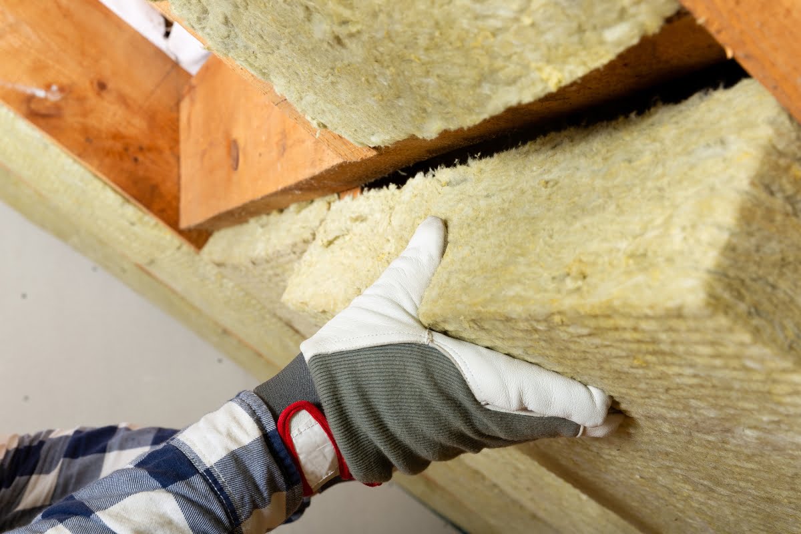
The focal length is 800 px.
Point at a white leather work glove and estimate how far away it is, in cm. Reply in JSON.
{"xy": [426, 384], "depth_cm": 42.8}
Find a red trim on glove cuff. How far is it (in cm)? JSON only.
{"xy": [292, 446], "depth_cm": 51.8}
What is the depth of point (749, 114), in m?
0.323
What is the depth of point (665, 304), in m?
0.312
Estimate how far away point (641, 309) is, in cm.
31.8
